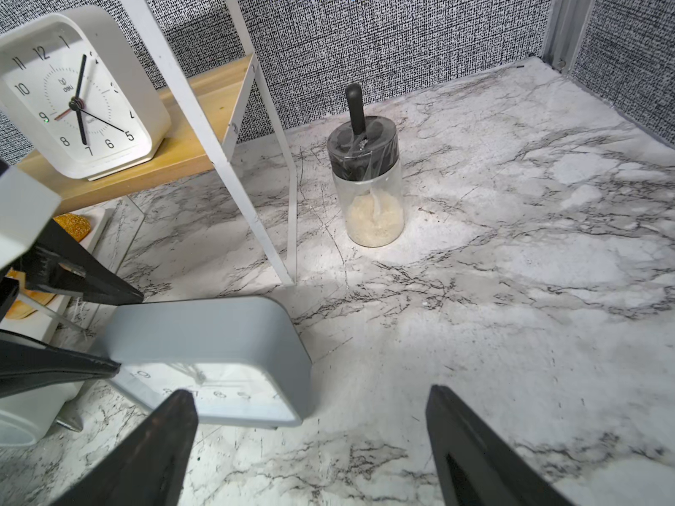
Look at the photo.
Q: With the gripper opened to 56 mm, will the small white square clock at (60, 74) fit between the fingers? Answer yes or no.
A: No.
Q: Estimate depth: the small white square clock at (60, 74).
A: 188 mm.
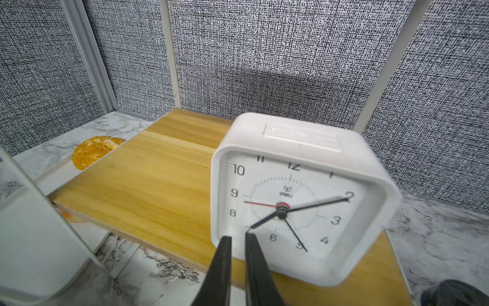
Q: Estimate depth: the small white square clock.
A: 95 mm.
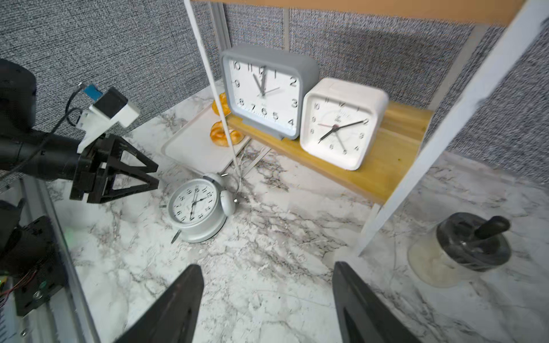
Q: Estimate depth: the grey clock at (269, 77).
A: 263 mm.
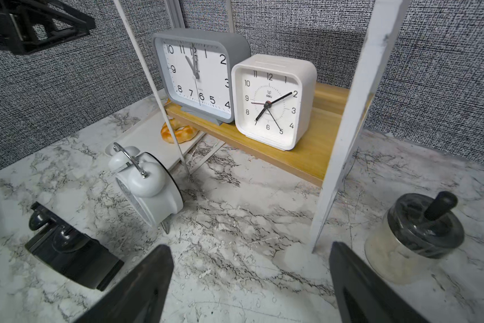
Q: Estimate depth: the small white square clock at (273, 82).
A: 204 mm.
